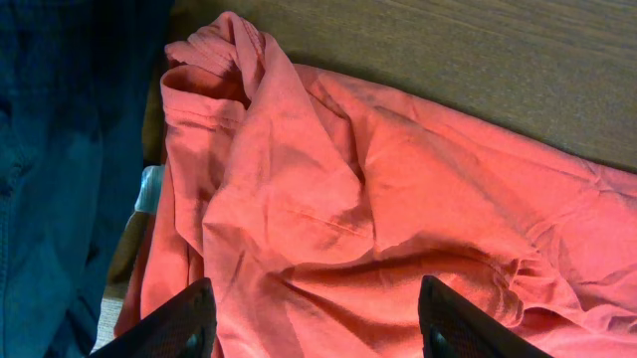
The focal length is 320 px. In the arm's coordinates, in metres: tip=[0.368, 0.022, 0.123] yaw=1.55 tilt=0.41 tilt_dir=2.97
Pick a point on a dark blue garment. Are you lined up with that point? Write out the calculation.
Dark blue garment: at (60, 149)
Where the gripper would land: (305, 222)
Error right in the picture ≈ -0.120 m
Error up in the picture ≈ 0.045 m
Picture right, in the arm's axes = (cos(yaw), sin(yaw)) = (cos(1.55), sin(1.55)) = (0.021, 1.000)
Picture up, in the arm's axes = (-sin(yaw), cos(yaw)) = (-1.000, 0.021)
Move = error right · picture right + error up · picture up = -0.120 · (0.021, 1.000) + 0.045 · (-1.000, 0.021) = (-0.048, -0.119) m
Target = tip + move = (0.368, 0.022) + (-0.048, -0.119) = (0.320, -0.097) m
Length of the move = √((-0.048)² + (-0.119)²) = 0.128 m
Lined up (within 0.02 m)? 0.128 ≥ 0.02, so no
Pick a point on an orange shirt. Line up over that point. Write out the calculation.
Orange shirt: at (328, 200)
Where the gripper would land: (305, 222)
Error right in the picture ≈ 0.015 m
Error up in the picture ≈ 0.015 m
Picture right, in the arm's axes = (cos(yaw), sin(yaw)) = (cos(1.55), sin(1.55)) = (0.021, 1.000)
Picture up, in the arm's axes = (-sin(yaw), cos(yaw)) = (-1.000, 0.021)
Move = error right · picture right + error up · picture up = 0.015 · (0.021, 1.000) + 0.015 · (-1.000, 0.021) = (-0.015, 0.015) m
Target = tip + move = (0.368, 0.022) + (-0.015, 0.015) = (0.353, 0.037) m
Length of the move = √((-0.015)² + 0.015²) = 0.021 m
Lined up to begin with (within 0.02 m)? 0.021 ≥ 0.02, so no
